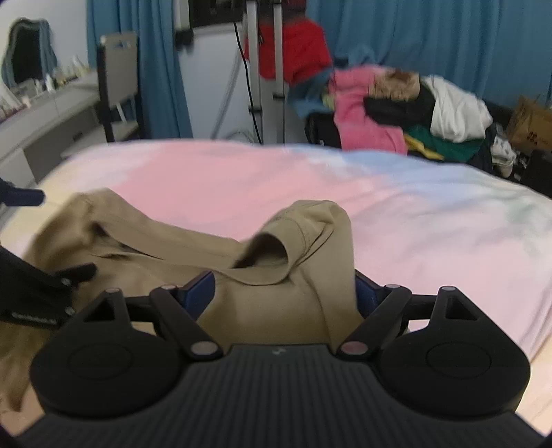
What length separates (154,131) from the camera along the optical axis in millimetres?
1410

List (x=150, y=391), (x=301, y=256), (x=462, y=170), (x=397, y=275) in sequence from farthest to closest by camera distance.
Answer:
(x=462, y=170) > (x=397, y=275) > (x=301, y=256) > (x=150, y=391)

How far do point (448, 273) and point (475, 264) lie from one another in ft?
0.120

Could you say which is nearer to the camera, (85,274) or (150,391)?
(150,391)

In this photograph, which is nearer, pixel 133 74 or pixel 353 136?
pixel 353 136

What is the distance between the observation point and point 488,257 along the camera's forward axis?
0.197 m

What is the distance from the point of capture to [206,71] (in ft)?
4.125

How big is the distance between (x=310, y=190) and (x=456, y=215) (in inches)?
6.90

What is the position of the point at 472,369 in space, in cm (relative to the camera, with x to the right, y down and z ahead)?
(4.6, 3.7, 4.0)

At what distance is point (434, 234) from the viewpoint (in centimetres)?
22.4

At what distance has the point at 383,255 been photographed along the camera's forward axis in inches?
8.56

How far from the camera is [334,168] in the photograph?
328 millimetres

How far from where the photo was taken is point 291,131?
1.169m

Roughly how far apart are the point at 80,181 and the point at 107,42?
0.978 meters

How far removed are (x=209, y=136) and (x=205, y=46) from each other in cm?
57.0

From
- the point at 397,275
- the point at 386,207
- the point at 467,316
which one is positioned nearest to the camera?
the point at 467,316

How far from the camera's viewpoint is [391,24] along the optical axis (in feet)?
3.002

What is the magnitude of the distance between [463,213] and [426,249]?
0.262ft

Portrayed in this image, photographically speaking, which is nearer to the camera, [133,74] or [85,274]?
[85,274]

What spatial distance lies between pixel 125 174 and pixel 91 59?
5.201 feet

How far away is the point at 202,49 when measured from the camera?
1182 millimetres

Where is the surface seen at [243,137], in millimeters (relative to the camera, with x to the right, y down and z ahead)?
(-218, -449, 1446)

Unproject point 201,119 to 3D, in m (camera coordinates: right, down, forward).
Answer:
(-0.488, -0.579, 1.443)
